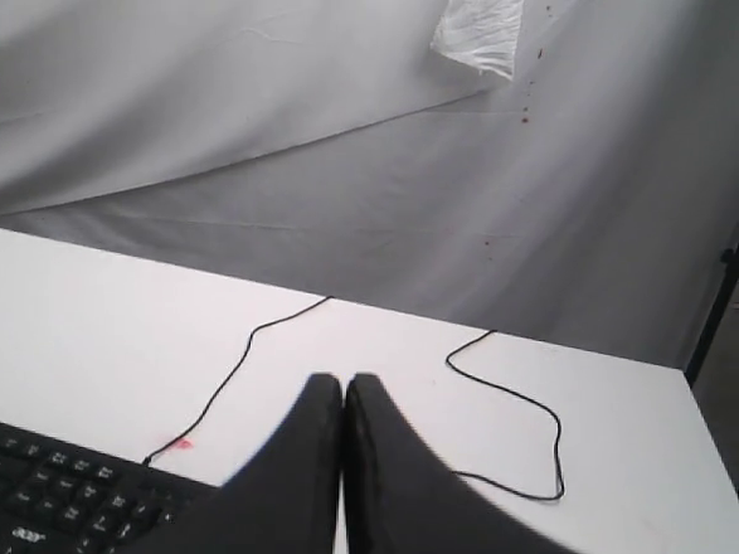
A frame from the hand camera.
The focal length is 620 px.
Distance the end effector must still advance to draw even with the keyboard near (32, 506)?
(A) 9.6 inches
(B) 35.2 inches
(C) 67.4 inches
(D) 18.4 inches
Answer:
A
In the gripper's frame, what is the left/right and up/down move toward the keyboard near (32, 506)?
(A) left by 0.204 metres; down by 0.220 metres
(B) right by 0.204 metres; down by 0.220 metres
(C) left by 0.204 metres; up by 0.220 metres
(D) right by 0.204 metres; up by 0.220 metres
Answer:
A
